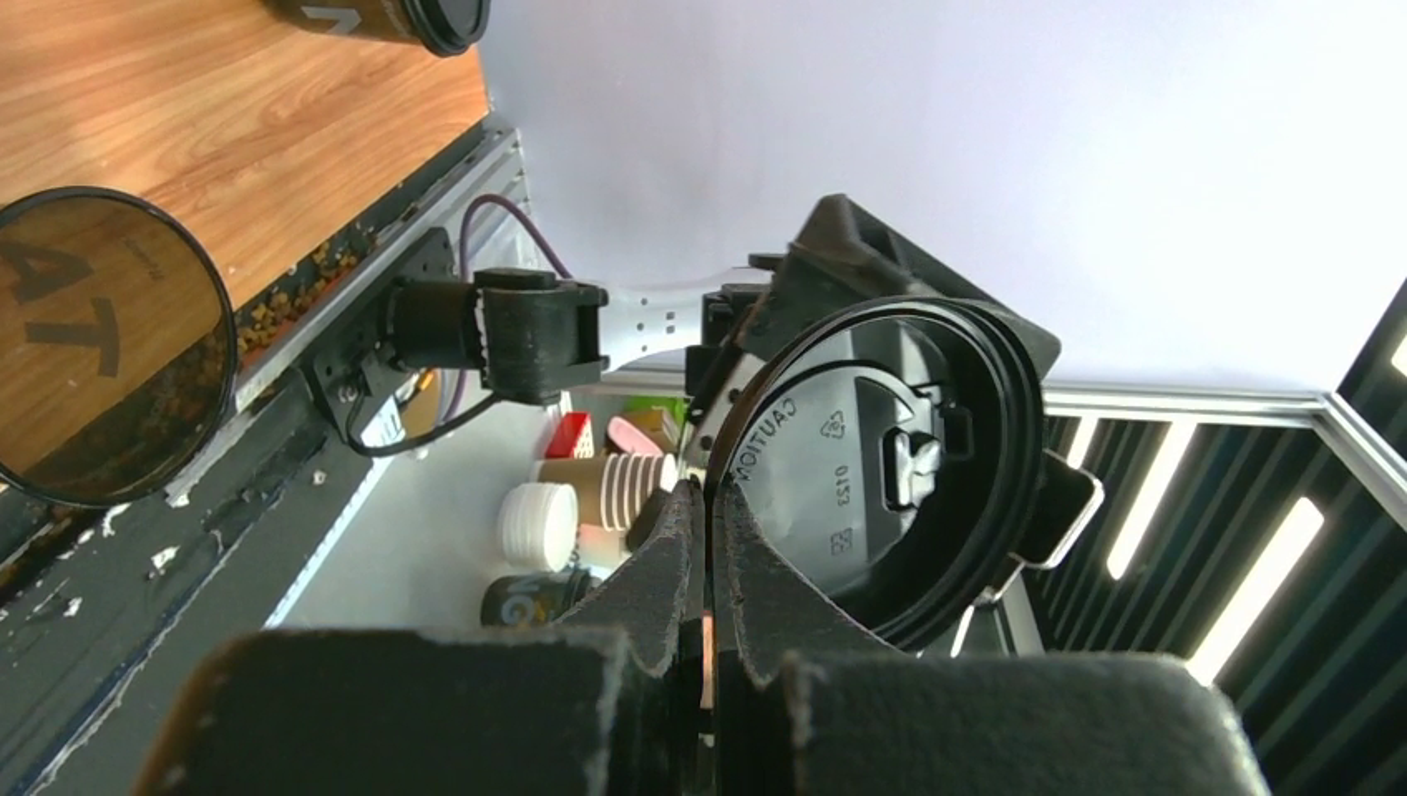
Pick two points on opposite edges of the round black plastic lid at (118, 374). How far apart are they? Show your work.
Actual size ≈ 8.9 cm
Opposite edges: (118, 193), (118, 503)
Size in pixels = 503 - 193 = 310 px
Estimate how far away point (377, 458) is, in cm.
49.0
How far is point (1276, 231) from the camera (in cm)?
71.6
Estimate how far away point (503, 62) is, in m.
0.696
